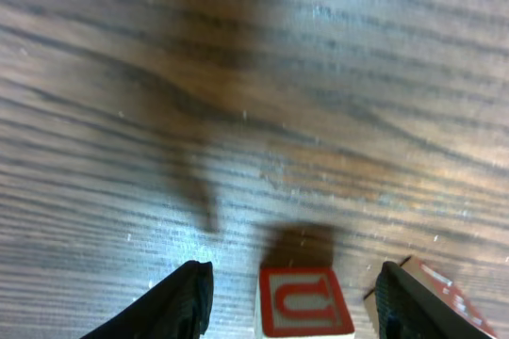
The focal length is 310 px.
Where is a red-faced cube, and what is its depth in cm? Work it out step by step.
Pixel: (300, 304)
Endpoints: (256, 303), (344, 303)
Size in the image = 344 − 256 = 88 px
True size ≈ 3.0 cm
Distance from the camera = focal length × true size / size in the image = 310 × 3.0 / 88 = 10.6 cm
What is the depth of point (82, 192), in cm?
9.5
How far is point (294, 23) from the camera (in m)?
0.082
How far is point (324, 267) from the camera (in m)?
0.122
